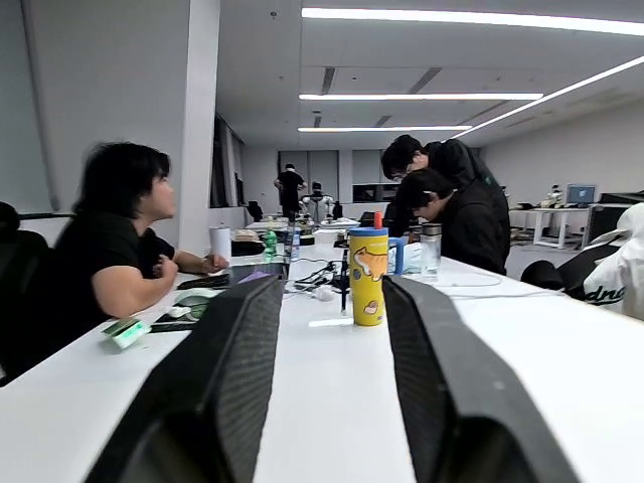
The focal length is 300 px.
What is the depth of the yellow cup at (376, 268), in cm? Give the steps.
Actual size ≈ 20.5 cm
Edges: (376, 228), (376, 324)
Size in the image = 324 - 228 = 96 px
Depth = focal length × actual size / size in the image = 300 × 20.5 / 96 = 64.1 cm
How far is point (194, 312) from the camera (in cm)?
75.2
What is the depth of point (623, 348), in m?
0.508
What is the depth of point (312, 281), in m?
0.999
